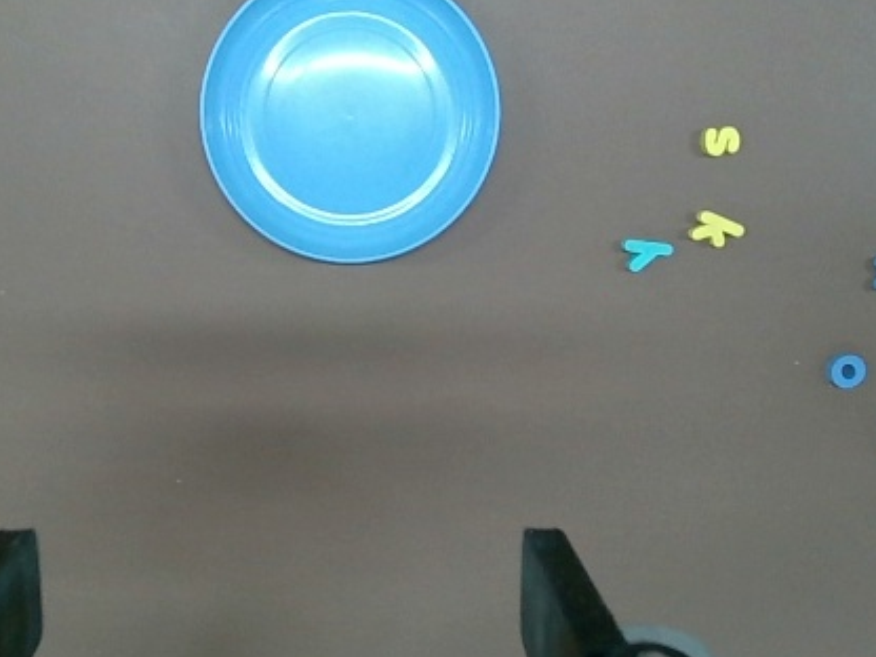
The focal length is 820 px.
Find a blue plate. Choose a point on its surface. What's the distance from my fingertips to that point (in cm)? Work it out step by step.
Where the fingertips would meet: at (283, 547), depth ≈ 16.4 cm
Blue plate: at (350, 87), depth ≈ 55.2 cm
Ahead = object depth − fingertip depth = 55.2 − 16.4 = 38.8 cm
Right of the fingertips ≈ 2.1 cm
Down from the fingertips ≈ -16.5 cm
Straight-line distance = √(ahead² + right² + down²) = √(38.8² + 2.1² + (-16.5)²) = 42.2 cm
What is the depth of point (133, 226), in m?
0.569
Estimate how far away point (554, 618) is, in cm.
12.6
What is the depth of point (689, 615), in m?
0.608
